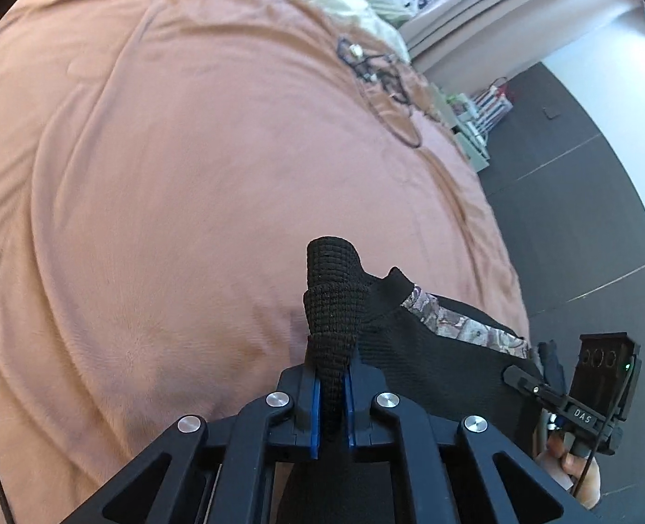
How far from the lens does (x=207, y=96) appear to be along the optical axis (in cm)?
20.6

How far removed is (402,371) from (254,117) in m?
0.238

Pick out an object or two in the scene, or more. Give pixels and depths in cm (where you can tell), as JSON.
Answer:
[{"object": "dark floor", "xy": [607, 225]}, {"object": "orange-brown blanket", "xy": [188, 179], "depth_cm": 16.9}, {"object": "patterned woven band", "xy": [462, 323]}]

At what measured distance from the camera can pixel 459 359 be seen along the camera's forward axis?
19.3 cm

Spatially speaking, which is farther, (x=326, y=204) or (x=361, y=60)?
(x=361, y=60)

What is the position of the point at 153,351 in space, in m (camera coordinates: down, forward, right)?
(0.043, 0.118, -0.083)

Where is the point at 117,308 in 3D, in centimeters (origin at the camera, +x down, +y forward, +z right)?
(2.2, 11.3, -10.0)

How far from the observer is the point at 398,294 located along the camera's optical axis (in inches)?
7.66

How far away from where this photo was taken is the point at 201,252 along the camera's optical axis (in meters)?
0.155

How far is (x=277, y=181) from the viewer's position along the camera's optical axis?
219 millimetres

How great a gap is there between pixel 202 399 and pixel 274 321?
0.207ft

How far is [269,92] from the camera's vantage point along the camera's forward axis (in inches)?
10.28

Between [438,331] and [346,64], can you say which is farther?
[346,64]

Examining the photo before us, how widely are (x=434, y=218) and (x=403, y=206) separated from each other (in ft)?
0.241

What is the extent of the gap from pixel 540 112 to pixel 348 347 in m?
1.763

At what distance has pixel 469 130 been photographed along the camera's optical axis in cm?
116.3

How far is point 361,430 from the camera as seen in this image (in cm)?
6.8

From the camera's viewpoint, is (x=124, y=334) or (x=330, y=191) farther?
(x=330, y=191)
